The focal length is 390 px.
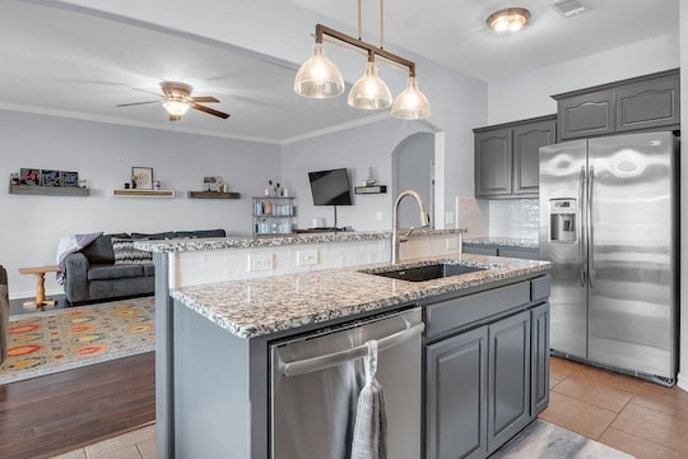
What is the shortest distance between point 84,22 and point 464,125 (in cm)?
355

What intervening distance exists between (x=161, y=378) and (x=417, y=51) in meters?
3.29

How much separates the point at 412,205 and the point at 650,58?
131 inches

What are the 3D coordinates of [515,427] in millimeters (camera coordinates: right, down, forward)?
(905, 1039, 2010)

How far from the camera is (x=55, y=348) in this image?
12.0 ft

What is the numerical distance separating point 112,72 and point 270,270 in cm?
359

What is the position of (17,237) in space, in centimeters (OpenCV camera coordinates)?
(-453, 10, 566)

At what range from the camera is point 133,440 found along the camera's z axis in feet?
7.37

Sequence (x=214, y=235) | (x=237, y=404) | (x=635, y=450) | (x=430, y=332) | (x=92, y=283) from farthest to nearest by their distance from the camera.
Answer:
(x=214, y=235), (x=92, y=283), (x=635, y=450), (x=430, y=332), (x=237, y=404)

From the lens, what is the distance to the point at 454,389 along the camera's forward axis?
164 centimetres

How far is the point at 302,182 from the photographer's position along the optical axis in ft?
24.7

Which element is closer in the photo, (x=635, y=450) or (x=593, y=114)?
(x=635, y=450)

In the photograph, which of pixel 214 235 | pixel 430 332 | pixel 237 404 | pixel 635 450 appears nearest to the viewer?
pixel 237 404

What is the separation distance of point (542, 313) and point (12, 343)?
4535 mm

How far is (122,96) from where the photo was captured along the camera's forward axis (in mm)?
5040

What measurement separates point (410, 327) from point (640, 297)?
2.33 metres

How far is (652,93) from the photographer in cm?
284

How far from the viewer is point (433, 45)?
11.2 ft

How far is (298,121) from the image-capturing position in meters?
6.32

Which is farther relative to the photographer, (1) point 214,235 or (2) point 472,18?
(1) point 214,235

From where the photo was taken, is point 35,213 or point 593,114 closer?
point 593,114

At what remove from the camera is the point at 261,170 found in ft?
25.6

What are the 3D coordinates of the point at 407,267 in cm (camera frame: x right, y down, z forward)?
(37, 21, 220)
